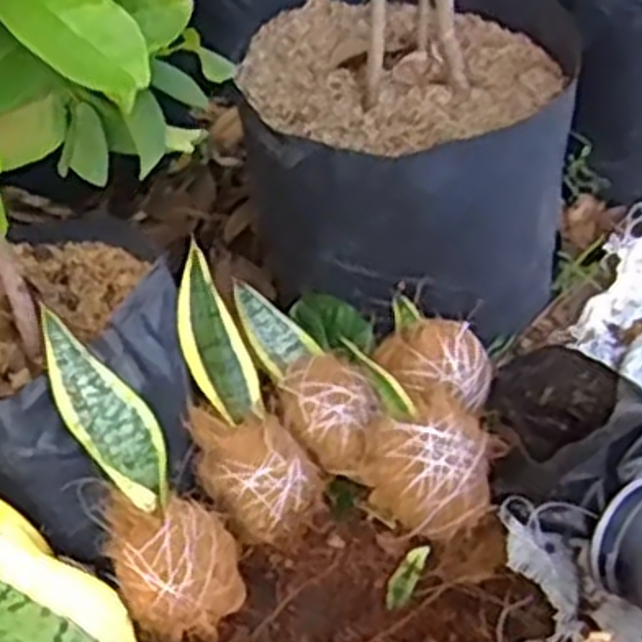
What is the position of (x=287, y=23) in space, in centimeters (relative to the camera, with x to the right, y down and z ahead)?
(-2.8, -24.0, 84.1)

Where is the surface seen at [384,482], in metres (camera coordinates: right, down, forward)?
(0.046, 0.118, 0.735)

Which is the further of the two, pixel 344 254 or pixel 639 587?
pixel 344 254

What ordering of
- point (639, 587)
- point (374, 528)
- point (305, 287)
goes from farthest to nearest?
point (305, 287)
point (374, 528)
point (639, 587)

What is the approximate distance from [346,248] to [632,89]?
337 millimetres

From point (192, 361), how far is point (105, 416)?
84mm

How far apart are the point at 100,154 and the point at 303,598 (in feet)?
1.185

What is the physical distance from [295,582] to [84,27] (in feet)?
1.460

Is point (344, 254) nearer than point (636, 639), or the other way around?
point (636, 639)

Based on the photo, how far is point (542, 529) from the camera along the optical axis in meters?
0.744

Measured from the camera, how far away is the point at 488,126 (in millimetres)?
762

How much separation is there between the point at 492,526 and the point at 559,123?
30.6cm

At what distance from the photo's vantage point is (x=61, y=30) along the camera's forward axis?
438 mm

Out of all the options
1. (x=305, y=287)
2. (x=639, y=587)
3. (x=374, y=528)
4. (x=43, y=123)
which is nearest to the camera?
(x=43, y=123)

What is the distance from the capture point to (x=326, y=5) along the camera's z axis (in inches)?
33.77

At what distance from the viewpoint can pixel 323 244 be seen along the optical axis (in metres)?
0.800

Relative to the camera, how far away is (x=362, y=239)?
778 mm

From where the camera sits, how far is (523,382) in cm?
80.6

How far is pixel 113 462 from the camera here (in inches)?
26.53

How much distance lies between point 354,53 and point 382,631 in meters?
0.462

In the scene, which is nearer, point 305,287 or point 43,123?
point 43,123

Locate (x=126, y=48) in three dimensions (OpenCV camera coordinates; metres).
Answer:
(-0.085, -0.119, 0.449)

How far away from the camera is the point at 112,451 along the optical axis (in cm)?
67.5
